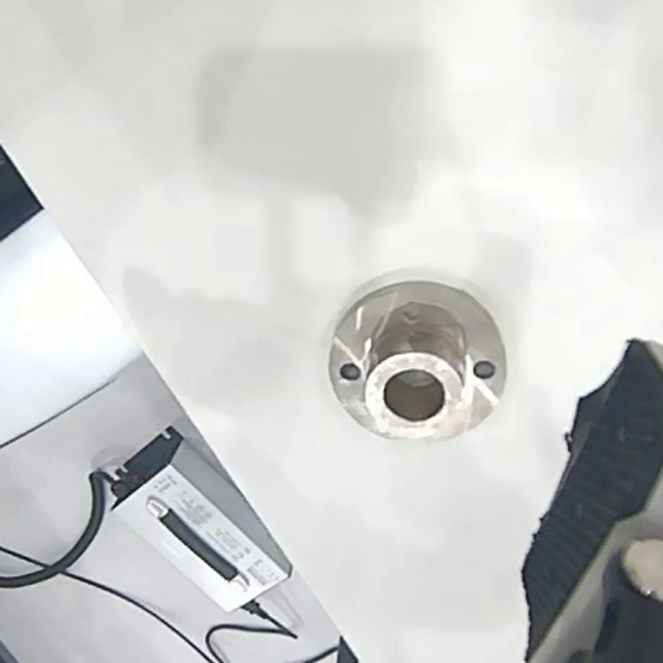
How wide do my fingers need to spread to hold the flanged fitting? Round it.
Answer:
6 centimeters
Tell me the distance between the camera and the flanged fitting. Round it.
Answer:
20 centimeters
